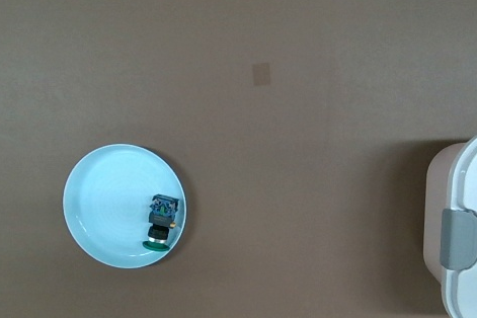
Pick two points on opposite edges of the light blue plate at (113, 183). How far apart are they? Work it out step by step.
Real size ≈ 18.4 cm
Opposite edges: (124, 144), (124, 267)
Apparent size = 267 - 144 = 123 px
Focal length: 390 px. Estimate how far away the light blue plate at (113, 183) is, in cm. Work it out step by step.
Distance from the camera = focal length × real size / apparent size = 390 × 18.4 / 123 = 58.3 cm
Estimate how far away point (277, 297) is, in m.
0.595
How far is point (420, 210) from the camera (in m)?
0.558
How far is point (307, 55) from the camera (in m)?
0.537
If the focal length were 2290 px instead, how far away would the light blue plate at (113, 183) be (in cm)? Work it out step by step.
Distance from the camera = focal length × real size / apparent size = 2290 × 18.4 / 123 = 342.6 cm
